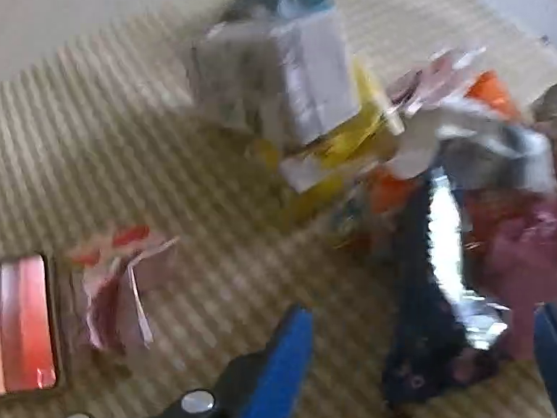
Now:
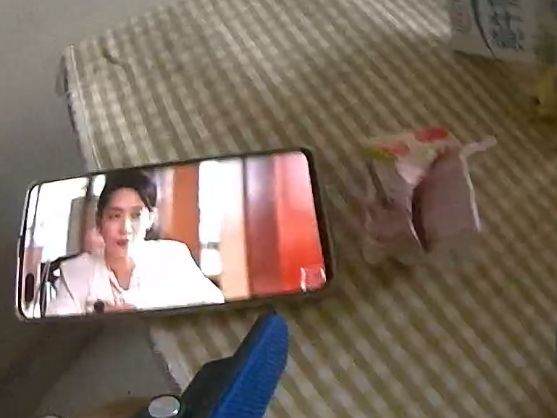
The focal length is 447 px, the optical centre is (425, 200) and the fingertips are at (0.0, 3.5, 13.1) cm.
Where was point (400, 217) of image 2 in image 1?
[88, 328]
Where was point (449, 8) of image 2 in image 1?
[187, 78]
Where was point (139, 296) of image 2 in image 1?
out of view
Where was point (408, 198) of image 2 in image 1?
[88, 311]
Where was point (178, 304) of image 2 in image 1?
out of view
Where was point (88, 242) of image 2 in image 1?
out of view
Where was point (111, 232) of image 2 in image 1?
out of view
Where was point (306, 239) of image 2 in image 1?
[41, 341]
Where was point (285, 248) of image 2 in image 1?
[26, 350]
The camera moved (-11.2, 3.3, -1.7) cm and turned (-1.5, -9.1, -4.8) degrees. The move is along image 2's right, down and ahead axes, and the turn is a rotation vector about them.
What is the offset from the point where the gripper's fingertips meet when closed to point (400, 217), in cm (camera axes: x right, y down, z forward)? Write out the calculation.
In image 1: (88, 328)
Lens distortion: too large to triangulate
Depth by eye ~ 18.4 cm
Right of the camera = (x - centre x) * depth / focal length = (400 - 425) * 18.4 / 447 = -1.0 cm
Down from the camera = (y - centre y) * depth / focal length = (217 - 200) * 18.4 / 447 = 0.7 cm
From the fingertips = (right, down, depth) - fingertips = (-1.0, 0.7, 18.4) - (0.0, 3.5, 13.1) = (-1.0, -2.8, 5.3) cm
If I closed now, would that point be between the fingertips? no
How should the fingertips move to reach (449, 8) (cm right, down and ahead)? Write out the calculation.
In image 1: (187, 78)
Lens distortion: too large to triangulate
Depth by eye ~ 26.5 cm
Right of the camera ~ 1.5 cm
Down from the camera ~ -12.2 cm
From the fingertips = (right, down, depth) - fingertips = (1.5, -12.2, 26.5) - (0.0, 3.5, 13.1) = (1.5, -15.7, 13.4) cm
If I closed now, would that point be between the fingertips? no
